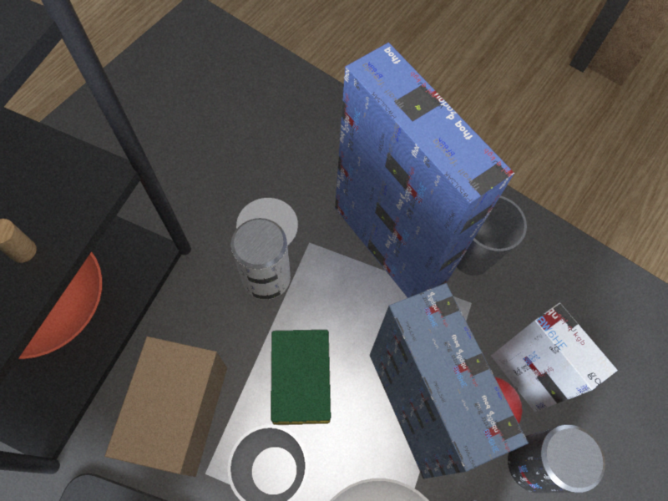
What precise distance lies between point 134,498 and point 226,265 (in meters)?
0.31

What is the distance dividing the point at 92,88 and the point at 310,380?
0.40 metres

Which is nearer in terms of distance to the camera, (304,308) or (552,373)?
(552,373)

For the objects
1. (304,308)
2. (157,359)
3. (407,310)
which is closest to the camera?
(407,310)

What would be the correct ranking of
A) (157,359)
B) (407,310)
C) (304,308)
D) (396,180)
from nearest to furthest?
(407,310) < (396,180) < (157,359) < (304,308)

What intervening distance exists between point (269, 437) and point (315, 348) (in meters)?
0.12

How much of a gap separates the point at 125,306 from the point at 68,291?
7.7 cm

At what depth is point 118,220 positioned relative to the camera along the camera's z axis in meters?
0.80

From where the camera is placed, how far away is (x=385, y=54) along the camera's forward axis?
1.851ft

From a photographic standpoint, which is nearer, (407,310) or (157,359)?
(407,310)

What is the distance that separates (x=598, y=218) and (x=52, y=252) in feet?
5.54

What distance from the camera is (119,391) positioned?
2.361 ft

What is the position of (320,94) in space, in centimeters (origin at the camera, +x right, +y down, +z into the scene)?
(-2.2, -24.8, 91.2)

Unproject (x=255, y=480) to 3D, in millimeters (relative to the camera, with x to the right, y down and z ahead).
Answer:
(-93, 273, 679)

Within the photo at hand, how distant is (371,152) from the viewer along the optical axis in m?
0.62

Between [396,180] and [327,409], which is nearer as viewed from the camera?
[396,180]

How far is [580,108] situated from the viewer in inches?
78.34

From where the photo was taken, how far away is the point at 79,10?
6.865 feet

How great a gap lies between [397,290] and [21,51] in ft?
1.74

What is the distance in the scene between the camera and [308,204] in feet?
2.73

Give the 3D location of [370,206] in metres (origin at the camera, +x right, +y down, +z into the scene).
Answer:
(0.045, -0.054, 0.709)

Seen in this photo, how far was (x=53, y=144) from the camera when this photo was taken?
603 millimetres

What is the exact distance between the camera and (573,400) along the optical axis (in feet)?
2.41
